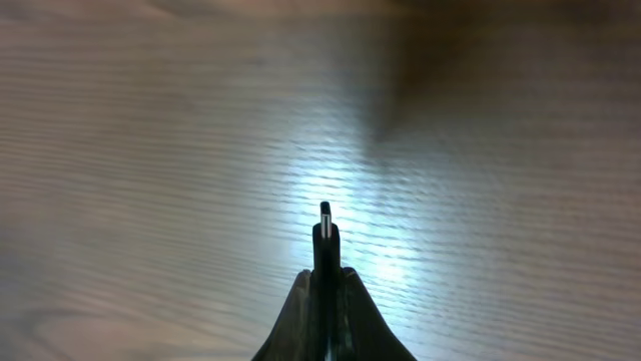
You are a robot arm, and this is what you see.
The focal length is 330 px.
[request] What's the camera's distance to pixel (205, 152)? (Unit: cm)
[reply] about 15.1 cm
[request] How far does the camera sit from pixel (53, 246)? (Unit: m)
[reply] about 0.208 m
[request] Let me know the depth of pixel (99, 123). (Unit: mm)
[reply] about 161 mm
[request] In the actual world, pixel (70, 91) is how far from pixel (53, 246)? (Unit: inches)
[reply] about 4.4 in
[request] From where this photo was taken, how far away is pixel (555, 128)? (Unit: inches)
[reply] about 4.4 in
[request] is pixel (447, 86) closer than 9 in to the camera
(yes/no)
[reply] yes
